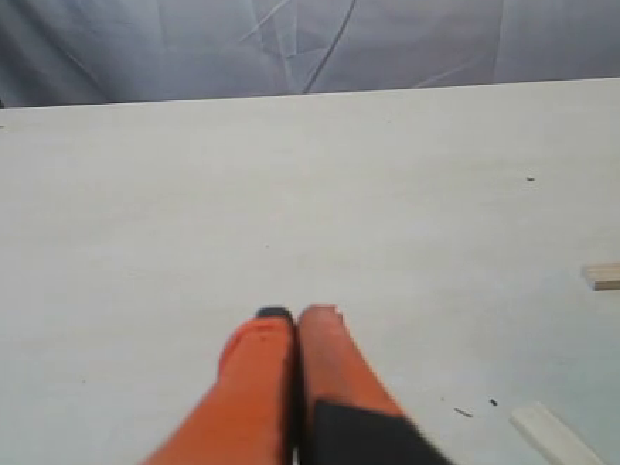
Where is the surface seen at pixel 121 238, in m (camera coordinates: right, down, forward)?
(-0.130, 0.004, 0.479)

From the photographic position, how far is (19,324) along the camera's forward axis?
1.328ft

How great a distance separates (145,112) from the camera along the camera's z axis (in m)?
0.653

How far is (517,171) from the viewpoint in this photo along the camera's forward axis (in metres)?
0.565

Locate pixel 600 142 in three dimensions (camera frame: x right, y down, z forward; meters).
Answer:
(0.252, -0.079, 0.611)

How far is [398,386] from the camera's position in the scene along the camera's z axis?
0.371 meters

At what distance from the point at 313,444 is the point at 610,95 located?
702mm

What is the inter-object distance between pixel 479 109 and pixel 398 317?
12.74 inches

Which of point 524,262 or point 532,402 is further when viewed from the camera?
point 524,262

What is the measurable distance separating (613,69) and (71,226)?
2.243 feet

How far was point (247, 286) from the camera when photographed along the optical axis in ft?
1.432

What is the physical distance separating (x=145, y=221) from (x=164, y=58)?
356 mm

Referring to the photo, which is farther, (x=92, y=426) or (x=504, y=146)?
(x=504, y=146)

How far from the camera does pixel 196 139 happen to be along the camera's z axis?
1.989 feet

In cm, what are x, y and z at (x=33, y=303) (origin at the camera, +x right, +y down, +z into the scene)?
(-16.6, 4.2, 42.0)

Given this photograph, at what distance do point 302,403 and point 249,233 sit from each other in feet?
1.271

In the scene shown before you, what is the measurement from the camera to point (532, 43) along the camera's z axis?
0.825m

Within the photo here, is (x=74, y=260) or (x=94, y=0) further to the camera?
(x=94, y=0)

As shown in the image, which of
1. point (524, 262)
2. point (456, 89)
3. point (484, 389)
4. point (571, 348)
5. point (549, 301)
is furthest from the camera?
point (456, 89)

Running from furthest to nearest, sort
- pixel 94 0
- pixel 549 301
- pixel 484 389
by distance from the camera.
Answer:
pixel 94 0 → pixel 549 301 → pixel 484 389

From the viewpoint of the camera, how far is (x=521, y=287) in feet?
1.446

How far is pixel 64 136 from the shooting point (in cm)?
60.8

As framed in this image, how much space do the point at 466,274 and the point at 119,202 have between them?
10.05 inches
